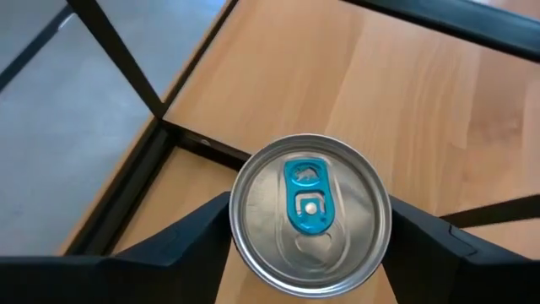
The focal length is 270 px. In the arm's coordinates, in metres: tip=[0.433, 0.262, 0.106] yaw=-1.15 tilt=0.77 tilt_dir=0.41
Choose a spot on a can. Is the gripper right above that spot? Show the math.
Can: pixel (310, 215)
Spot straight below the gripper: (297, 202)
Offset right in the image ≈ 0.002 m
Offset up in the image ≈ -0.010 m
Image right, in the arm's axes = (cos(yaw), sin(yaw)) = (cos(-1.15), sin(-1.15)) = (0.408, -0.913)
Image up, in the arm's axes = (-sin(yaw), cos(yaw)) = (0.913, 0.408)
Move = offset right · image right + offset up · image up = 0.002 · (0.408, -0.913) + (-0.010) · (0.913, 0.408) = (-0.008, -0.006) m
Goal = tip + move = (0.433, 0.262) + (-0.008, -0.006) = (0.425, 0.256) m
Distance to move = √((-0.008)² + (-0.006)²) = 0.010 m
Lined up (within 0.02 m)? 0.010 < 0.02, so yes
